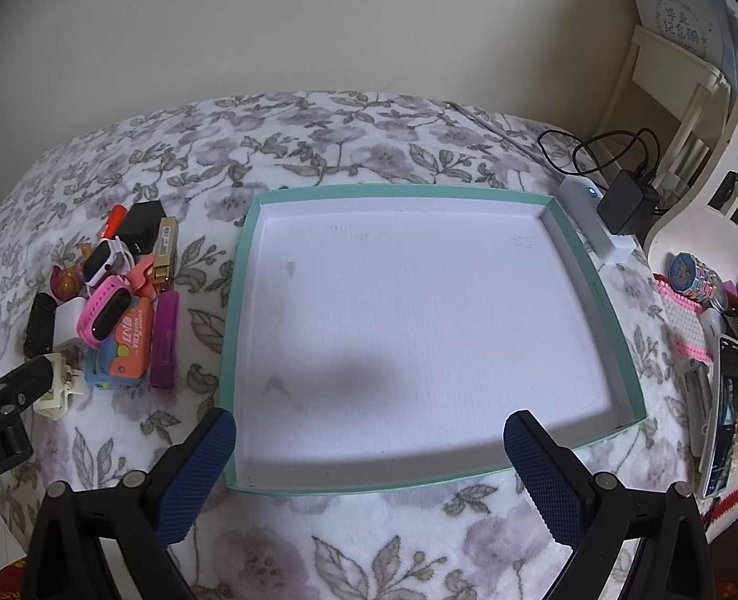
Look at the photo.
Do you see a teal-rimmed tray anywhere? Reply YES or NO.
YES
Let me know whether the purple bar is farther from the camera than 50 cm. Reply YES or NO.
NO
Need the closer of the point at (560,96) and the point at (517,232) to the camera.
the point at (517,232)
